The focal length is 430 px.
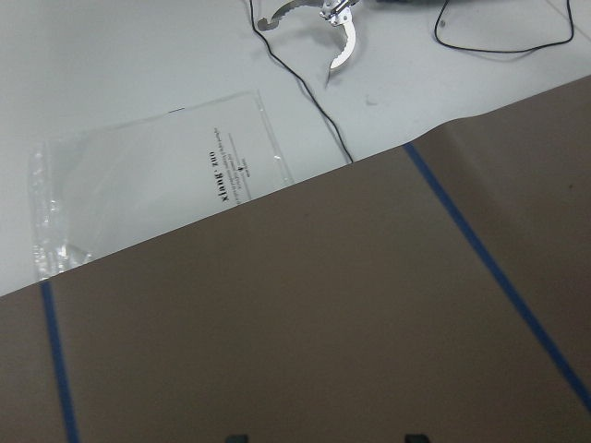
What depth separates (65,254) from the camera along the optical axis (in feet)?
1.48

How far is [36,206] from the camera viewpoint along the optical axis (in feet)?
1.59

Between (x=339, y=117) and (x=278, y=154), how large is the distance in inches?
3.48

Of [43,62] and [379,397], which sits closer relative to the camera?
[379,397]

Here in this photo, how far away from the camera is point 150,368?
34.5cm

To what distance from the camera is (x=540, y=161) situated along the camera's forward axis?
409 mm

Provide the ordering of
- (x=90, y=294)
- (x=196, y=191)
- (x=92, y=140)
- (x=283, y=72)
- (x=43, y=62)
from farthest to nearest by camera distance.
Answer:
(x=43, y=62) > (x=283, y=72) > (x=92, y=140) > (x=196, y=191) > (x=90, y=294)

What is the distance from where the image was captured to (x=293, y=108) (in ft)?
1.73

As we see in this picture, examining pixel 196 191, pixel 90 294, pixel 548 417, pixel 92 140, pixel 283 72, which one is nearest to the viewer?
pixel 548 417

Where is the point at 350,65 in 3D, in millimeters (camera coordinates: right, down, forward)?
(69, -202, 548)

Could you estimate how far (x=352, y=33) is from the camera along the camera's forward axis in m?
0.54

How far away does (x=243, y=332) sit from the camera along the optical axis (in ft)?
1.16

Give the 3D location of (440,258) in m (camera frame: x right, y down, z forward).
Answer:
(0.126, 0.030, 0.374)

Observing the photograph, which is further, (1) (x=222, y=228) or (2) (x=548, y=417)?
(1) (x=222, y=228)

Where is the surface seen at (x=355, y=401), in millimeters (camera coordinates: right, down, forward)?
(46, 135, 328)

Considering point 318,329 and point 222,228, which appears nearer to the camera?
point 318,329

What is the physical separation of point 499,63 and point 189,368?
1.630 ft

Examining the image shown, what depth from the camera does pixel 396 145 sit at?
493mm

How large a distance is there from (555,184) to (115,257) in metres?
0.41

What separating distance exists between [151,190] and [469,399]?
1.231 feet

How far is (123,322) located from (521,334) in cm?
32.6

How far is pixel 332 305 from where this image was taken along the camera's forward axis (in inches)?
14.20

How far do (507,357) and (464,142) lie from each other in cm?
20.7
